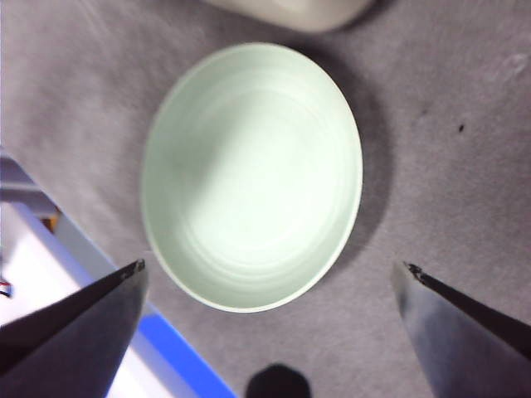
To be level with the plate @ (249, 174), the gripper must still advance 0.166m.
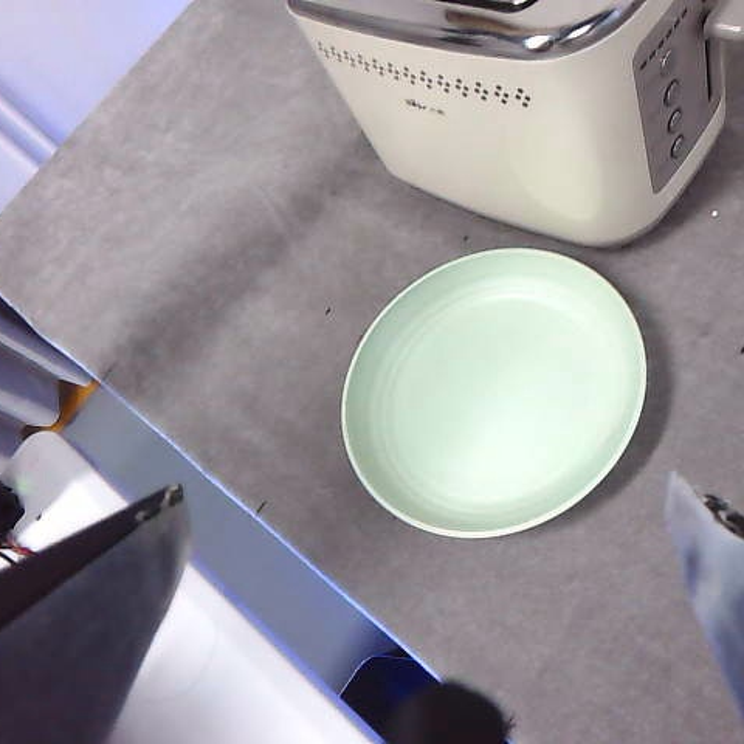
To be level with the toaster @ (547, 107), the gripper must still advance 0.270m.
